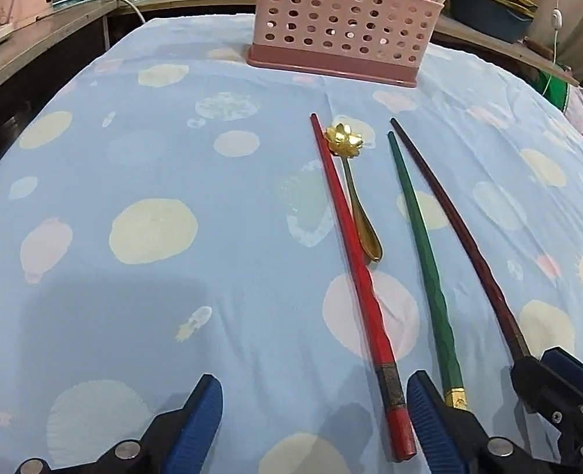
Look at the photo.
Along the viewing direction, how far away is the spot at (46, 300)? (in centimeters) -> 14 cm.
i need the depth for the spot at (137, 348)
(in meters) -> 0.13 m.
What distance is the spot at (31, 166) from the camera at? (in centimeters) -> 21 cm.
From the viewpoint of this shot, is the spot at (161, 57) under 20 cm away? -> No.
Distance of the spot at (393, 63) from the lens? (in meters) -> 0.34 m.
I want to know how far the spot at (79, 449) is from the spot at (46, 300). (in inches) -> 3 in.
